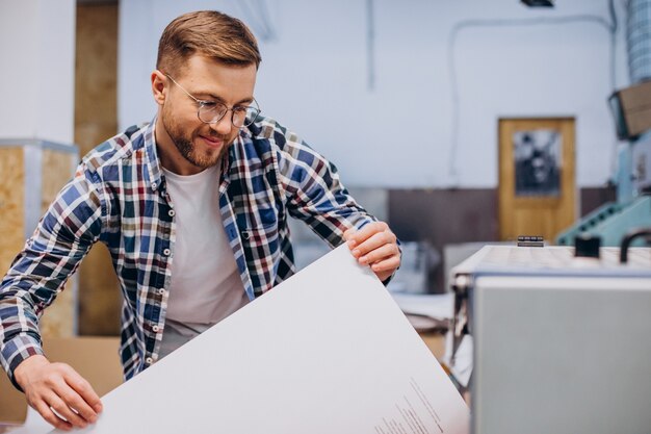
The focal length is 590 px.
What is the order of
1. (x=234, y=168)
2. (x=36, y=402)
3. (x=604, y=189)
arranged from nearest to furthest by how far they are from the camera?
(x=36, y=402)
(x=234, y=168)
(x=604, y=189)

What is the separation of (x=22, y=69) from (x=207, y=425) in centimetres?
212

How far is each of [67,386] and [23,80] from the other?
196 cm

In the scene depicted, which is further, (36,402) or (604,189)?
(604,189)

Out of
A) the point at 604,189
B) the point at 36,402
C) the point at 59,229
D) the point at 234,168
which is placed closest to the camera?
the point at 36,402

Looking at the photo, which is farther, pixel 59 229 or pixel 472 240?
pixel 472 240

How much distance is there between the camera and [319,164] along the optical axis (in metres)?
1.20

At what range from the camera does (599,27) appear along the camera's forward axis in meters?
4.64

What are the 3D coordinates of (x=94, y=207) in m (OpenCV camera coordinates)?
(-0.41, -0.02, 1.06)

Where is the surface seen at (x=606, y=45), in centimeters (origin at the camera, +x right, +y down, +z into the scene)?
(220, -134, 464)

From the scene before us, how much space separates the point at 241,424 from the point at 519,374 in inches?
12.3

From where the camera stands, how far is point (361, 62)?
4762 millimetres

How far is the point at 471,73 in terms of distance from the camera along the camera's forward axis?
4.72 meters

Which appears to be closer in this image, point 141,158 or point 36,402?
point 36,402

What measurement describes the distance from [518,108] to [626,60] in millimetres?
880

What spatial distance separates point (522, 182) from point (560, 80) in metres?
0.84

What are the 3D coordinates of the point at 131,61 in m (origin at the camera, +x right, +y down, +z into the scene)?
(-1.59, -1.27, 4.88)

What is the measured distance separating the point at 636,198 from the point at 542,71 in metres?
2.45

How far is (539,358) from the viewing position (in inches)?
17.2

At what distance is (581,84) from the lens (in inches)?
184

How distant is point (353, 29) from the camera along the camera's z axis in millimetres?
4770

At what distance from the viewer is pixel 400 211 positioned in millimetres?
4727

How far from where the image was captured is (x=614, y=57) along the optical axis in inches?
182
